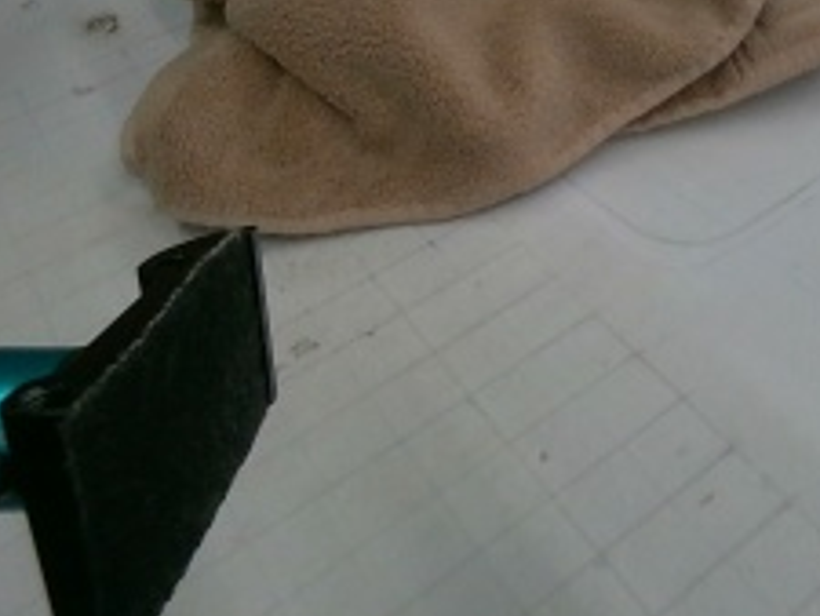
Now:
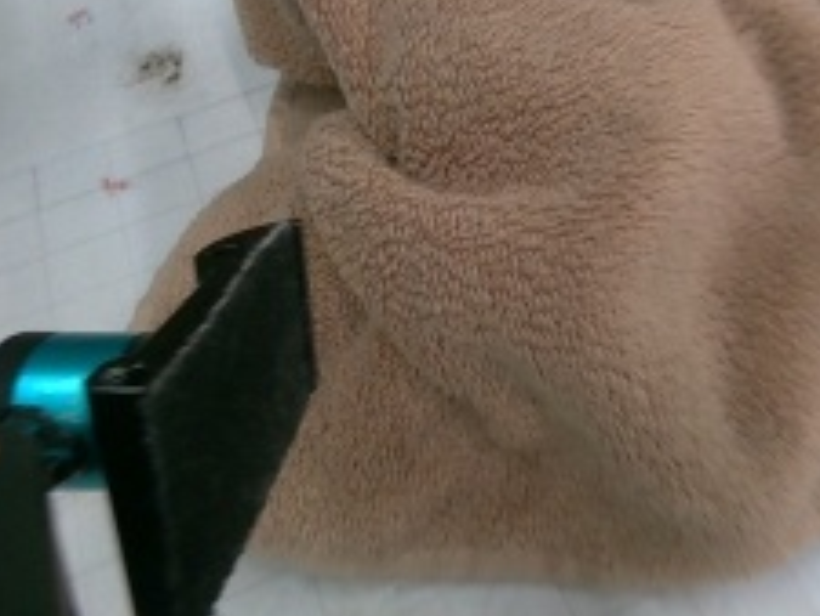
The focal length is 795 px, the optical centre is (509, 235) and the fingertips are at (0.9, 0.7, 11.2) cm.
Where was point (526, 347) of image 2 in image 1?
[369, 47]
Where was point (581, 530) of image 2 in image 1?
[422, 186]
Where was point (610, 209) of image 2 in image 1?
out of view
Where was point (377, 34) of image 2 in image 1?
out of view
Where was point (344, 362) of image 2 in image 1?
[271, 108]
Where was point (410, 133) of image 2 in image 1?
out of view
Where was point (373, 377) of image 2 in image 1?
[288, 109]
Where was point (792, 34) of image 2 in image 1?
out of view
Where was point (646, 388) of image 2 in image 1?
[435, 57]
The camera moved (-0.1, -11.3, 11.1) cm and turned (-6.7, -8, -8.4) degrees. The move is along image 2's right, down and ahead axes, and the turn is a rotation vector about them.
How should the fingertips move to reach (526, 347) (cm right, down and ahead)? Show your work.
Same point in image 1: (369, 47)
Lens distortion: small
Without the rotation = (369, 47) rotated by (6.7, 8, 8.4) degrees = (515, -62)
Parallax in y = -62 - 347 = -409 px
Pixels from centre = -62 - 235 = -297 px
Depth = (focal length * move down - pixels from centre * move ahead) / parallax = (795 * (-11.3) - (-297) * 11.1) / (-409) = (-8983.5 - (-3296.7)) / (-409) = -5686.8 / (-409) = 13.9 cm
Right of the camera = (x - centre x) * depth / focal length = (526 - 509) * 13.9 / 795 = 0.3 cm
Down from the camera = (y - centre y) * depth / focal length = (347 - 235) * 13.9 / 795 = 2.0 cm
From the fingertips = (right, down, depth) - fingertips = (0.3, 2.0, 13.9) - (0.9, 0.7, 11.2) = (-0.6, 1.3, 2.7) cm
Would closing now pinch that exact spot? no
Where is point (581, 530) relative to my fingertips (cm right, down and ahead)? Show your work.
Same point in image 1: (422, 186)
Lens distortion: small
Without the rotation = (422, 186) rotated by (6.7, 8, 8.4) degrees = (548, 88)
Parallax in y = 88 - 530 = -442 px
Pixels from centre = 88 - 235 = -147 px
Depth = (focal length * move down - pixels from centre * move ahead) / parallax = (795 * (-11.3) - (-147) * 11.1) / (-442) = (-8983.5 - (-1631.7)) / (-442) = -7351.8 / (-442) = 16.6 cm
Right of the camera = (x - centre x) * depth / focal length = (581 - 509) * 16.6 / 795 = 1.5 cm
Down from the camera = (y - centre y) * depth / focal length = (530 - 235) * 16.6 / 795 = 6.2 cm
From the fingertips = (right, down, depth) - fingertips = (1.5, 6.2, 16.6) - (0.9, 0.7, 11.2) = (0.6, 5.5, 5.4) cm
Would closing now pinch that exact spot? no
